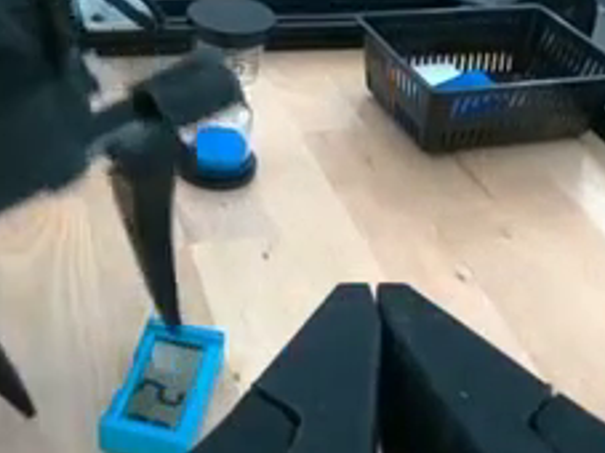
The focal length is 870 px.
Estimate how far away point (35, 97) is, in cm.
25.1
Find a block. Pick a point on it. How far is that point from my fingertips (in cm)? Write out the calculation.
Where the fingertips would meet: at (369, 317), depth ≈ 10.9 cm
Block: at (163, 393), depth ≈ 34.7 cm
Ahead = object depth - fingertip depth = 34.7 - 10.9 = 23.8 cm
Right of the fingertips ≈ -5.9 cm
Down from the fingertips ≈ 7.1 cm
Distance = sqrt(ahead^2 + right^2 + down^2) = sqrt(23.8^2 + (-5.9)^2 + 7.1^2) = 25.5 cm
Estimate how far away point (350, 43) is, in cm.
65.9
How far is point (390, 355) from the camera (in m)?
0.086
